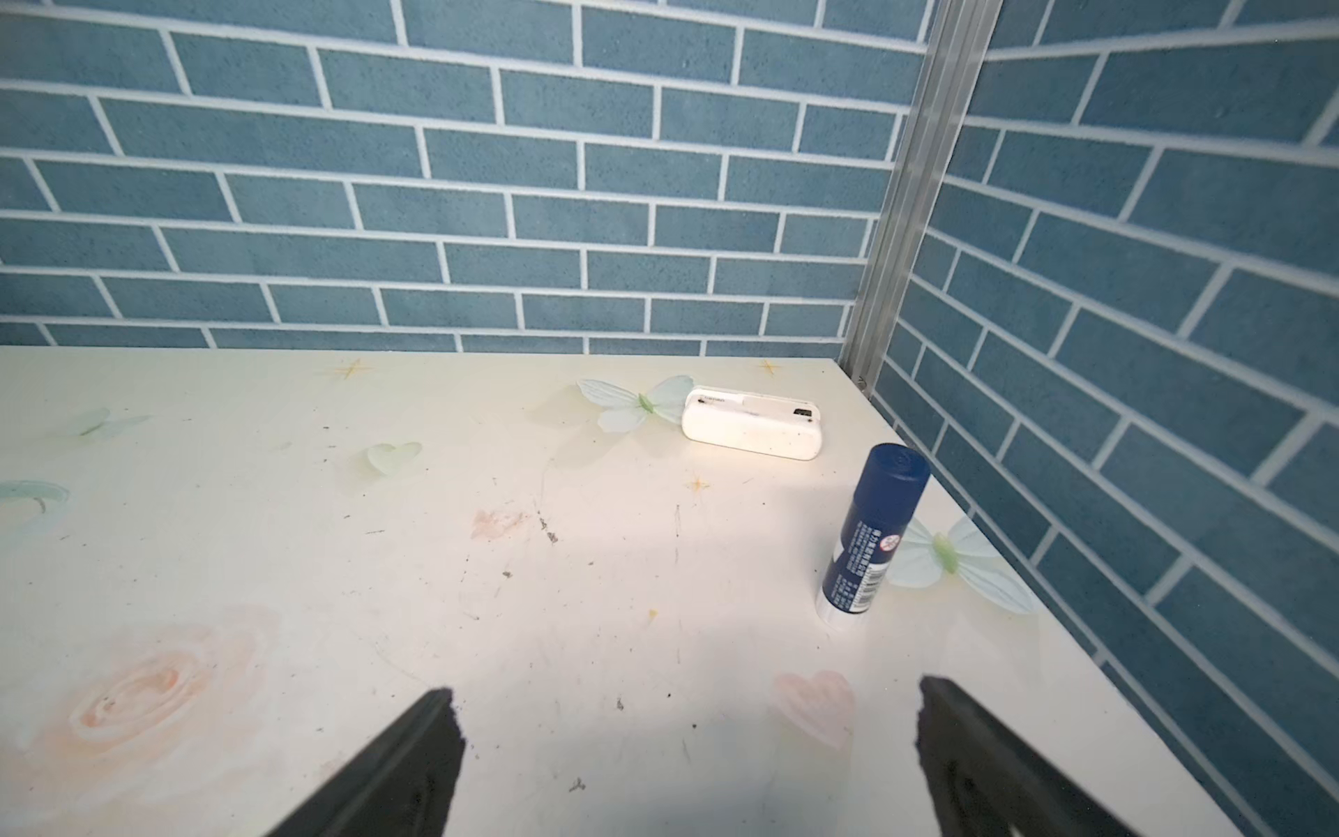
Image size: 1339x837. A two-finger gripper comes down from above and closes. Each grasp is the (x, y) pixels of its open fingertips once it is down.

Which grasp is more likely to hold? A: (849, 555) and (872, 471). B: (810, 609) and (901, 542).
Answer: A

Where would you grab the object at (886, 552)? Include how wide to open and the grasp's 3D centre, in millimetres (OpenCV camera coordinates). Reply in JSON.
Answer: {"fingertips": [[828, 492], [931, 541]], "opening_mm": 48, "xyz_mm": [94, 35, 221]}

